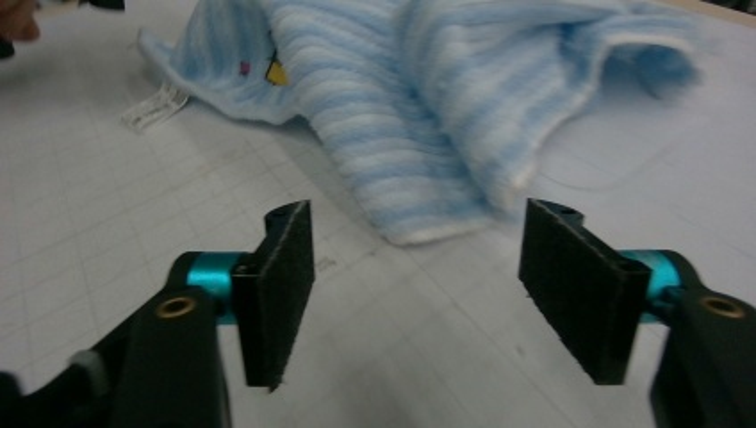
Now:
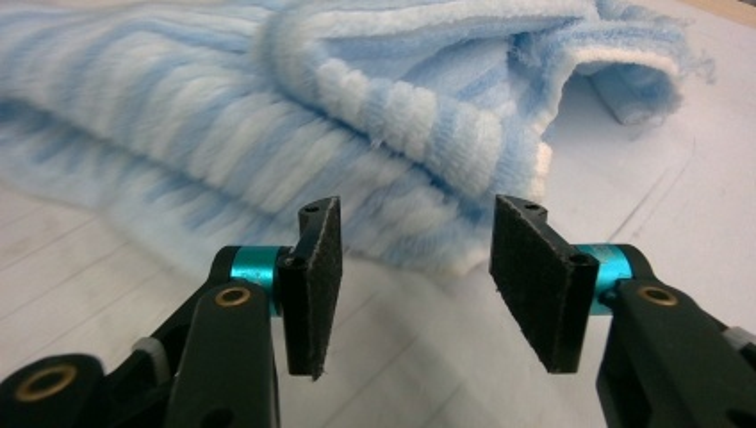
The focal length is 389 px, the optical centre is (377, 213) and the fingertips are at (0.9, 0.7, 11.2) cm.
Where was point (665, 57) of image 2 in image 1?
[682, 40]
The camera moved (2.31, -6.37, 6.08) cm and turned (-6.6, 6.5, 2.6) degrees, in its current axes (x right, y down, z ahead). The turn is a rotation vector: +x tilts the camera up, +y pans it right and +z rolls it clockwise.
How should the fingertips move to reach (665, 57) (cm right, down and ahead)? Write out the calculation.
Same point in image 1: (682, 40)
Lens distortion: small
Without the rotation = (682, 40) rotated by (6.6, -6.5, -2.6) degrees = (623, -13)
Parallax in y = -13 - 57 = -70 px
Pixels from centre = -13 - 213 = -226 px
Depth = (focal length · move down - pixels from centre · move ahead) / parallax = (389 · (-6.37) - (-226) · 6.08) / (-70) = (-2477.93 - (-1374.08)) / (-70) = -1103.85 / (-70) = 15.8 cm
Right of the camera = (x - centre x) · depth / focal length = (665 - 377) · 15.8 / 389 = 11.7 cm
Down from the camera = (y - centre y) · depth / focal length = (57 - 213) · 15.8 / 389 = -6.3 cm
Offset = (right, down, depth) - fingertips = (11.7, -6.3, 15.8) - (0.9, 0.7, 11.2) = (10.8, -7.0, 4.6) cm
Would the fingertips close on that exact spot? no
